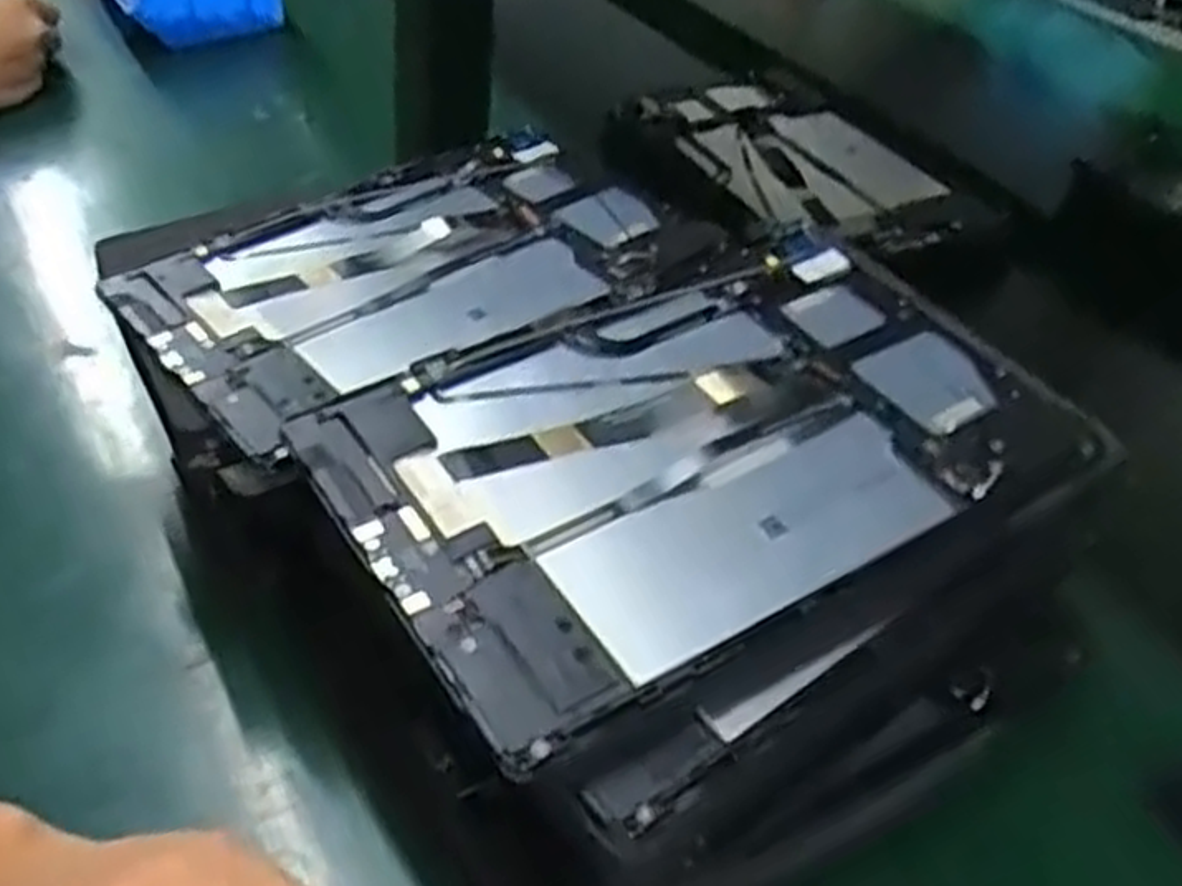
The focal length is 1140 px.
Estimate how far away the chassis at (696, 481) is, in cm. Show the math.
Edge pixels: (432, 672), (1063, 398)
Physical size ≈ 23.3 cm
Apparent size = √((1063 − 432)² + (672 − 398)²) = 688 px
Depth = focal length × physical size ÷ apparent size = 1140 × 23.3 ÷ 688 = 38.6 cm
